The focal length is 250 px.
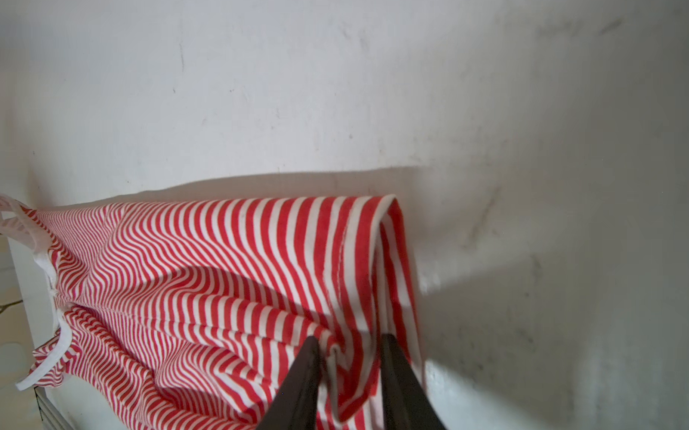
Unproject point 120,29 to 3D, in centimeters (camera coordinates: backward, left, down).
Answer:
(-16.7, 15.1, -11.7)

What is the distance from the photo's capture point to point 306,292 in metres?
0.104

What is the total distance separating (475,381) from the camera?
8.8 centimetres

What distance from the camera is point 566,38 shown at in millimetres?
62

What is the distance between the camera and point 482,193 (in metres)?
0.077

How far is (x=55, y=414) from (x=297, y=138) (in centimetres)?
76.7

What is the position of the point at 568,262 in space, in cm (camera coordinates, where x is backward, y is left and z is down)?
(-7.0, -6.3, 1.2)

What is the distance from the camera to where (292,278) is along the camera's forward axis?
0.107 m

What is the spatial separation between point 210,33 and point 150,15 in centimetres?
6.1

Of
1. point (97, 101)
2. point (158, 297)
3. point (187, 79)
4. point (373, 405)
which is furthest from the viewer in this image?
point (97, 101)

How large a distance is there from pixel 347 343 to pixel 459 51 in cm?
9.8

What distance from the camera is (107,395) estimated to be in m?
0.252

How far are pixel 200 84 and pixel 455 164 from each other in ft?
0.445

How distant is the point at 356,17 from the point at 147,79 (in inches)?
5.93

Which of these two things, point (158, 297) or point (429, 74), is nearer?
point (429, 74)

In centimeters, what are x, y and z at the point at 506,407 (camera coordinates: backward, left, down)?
(-8.5, -5.4, 6.0)

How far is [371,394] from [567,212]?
8.9cm

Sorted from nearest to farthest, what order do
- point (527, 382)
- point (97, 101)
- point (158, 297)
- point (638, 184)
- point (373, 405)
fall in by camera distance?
point (638, 184), point (527, 382), point (373, 405), point (158, 297), point (97, 101)

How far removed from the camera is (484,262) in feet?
0.265

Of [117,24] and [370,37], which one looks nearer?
[370,37]

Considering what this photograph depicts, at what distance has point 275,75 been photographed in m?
0.108

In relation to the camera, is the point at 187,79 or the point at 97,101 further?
the point at 97,101

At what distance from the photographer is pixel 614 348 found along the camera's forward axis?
68 mm
